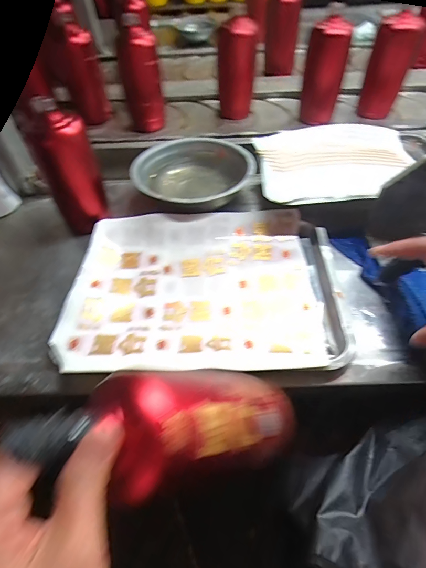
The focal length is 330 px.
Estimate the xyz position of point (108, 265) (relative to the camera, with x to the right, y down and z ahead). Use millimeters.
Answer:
(-148, -26, 465)

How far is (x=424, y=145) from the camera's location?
560mm

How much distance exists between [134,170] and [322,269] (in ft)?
1.12

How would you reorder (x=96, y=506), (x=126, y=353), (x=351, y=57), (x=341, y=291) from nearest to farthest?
1. (x=96, y=506)
2. (x=126, y=353)
3. (x=341, y=291)
4. (x=351, y=57)

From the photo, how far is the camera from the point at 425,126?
2.117 ft

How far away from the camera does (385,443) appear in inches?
13.28

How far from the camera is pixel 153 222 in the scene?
0.51 m

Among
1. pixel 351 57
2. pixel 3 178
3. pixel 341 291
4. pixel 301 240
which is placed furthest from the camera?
pixel 351 57

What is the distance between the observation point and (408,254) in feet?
0.94

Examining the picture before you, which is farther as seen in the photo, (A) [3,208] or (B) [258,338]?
(A) [3,208]

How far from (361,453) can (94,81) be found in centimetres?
79.9

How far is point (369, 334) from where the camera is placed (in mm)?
382

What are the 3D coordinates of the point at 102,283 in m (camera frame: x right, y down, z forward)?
(-0.148, 0.000, 0.439)

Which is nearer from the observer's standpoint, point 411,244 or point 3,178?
point 411,244

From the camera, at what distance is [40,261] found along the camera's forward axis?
0.51 meters

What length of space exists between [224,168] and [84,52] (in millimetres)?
380

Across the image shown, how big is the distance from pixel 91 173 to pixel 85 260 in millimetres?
132

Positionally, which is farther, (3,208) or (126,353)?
(3,208)

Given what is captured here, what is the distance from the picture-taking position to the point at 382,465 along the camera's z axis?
1.063ft

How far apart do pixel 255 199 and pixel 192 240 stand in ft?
0.53

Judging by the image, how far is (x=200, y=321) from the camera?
0.40 metres

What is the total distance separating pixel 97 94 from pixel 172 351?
2.045 feet

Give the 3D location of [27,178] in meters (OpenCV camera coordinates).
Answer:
(-0.337, -0.191, 0.594)
